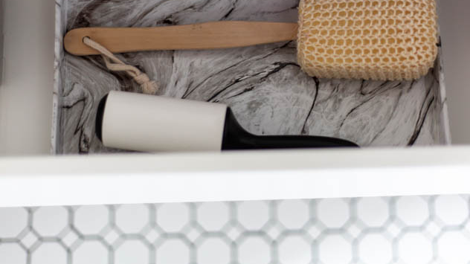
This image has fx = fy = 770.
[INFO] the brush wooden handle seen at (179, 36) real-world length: 7.8 inches
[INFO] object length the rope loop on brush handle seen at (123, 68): 3.0 inches
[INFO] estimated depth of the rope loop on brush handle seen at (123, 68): 25.6 inches
